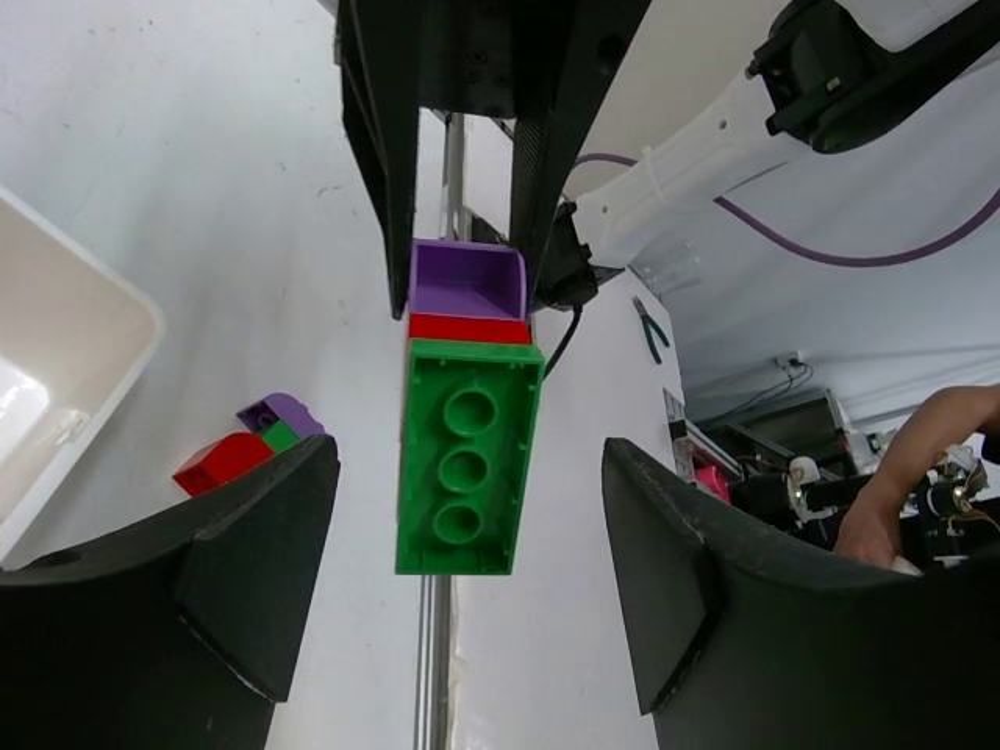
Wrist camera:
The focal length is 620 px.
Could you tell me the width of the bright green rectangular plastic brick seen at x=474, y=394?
approximately 3.0 centimetres

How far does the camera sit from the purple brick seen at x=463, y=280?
approximately 18.1 centimetres

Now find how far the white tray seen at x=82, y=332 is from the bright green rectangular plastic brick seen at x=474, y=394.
approximately 23.0 centimetres

